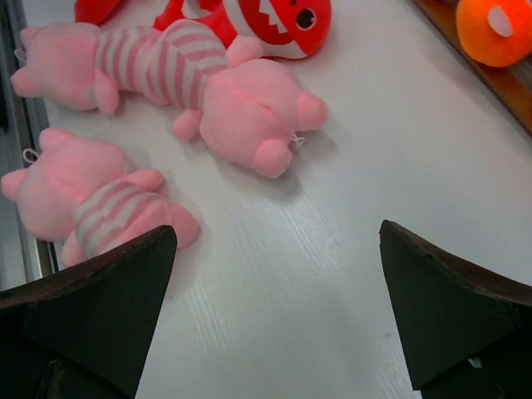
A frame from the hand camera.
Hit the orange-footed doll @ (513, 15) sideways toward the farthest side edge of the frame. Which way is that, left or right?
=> left
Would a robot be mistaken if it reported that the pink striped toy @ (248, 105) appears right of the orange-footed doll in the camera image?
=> yes
